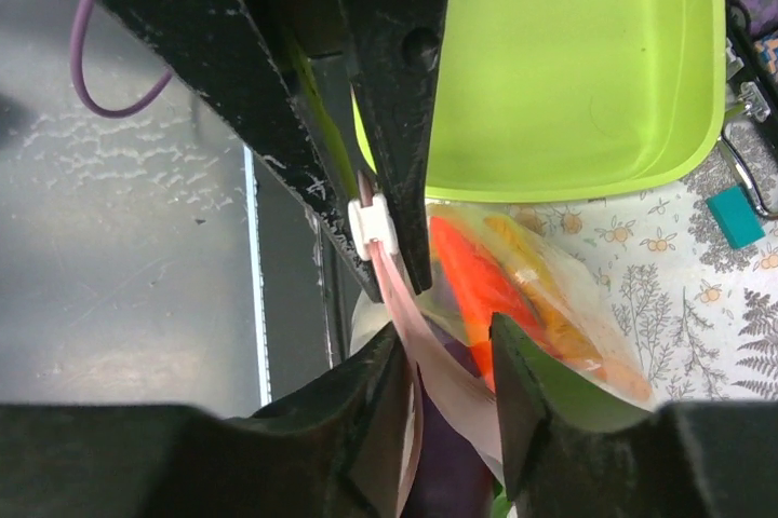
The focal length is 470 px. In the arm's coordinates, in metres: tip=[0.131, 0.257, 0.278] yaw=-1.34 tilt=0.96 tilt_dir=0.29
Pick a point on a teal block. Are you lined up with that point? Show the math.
Teal block: pixel (728, 205)
Spot straight below the gripper: (482, 308)
Offset right in the picture ≈ 0.212 m
Offset up in the picture ≈ 0.086 m
Picture right, in the arm's axes = (cos(yaw), sin(yaw)) = (cos(-1.34), sin(-1.34)) = (0.229, -0.973)
Picture up, in the arm's axes = (-sin(yaw), cos(yaw)) = (0.973, 0.229)
Move = offset right × picture right + offset up × picture up = 0.212 × (0.229, -0.973) + 0.086 × (0.973, 0.229) = (0.132, -0.187) m
Goal = tip + move = (0.131, 0.257) + (0.132, -0.187) = (0.263, 0.070) m
Length of the move = √(0.132² + (-0.187)²) = 0.229 m
Lined up (within 0.02 m)? 0.229 ≥ 0.02, so no
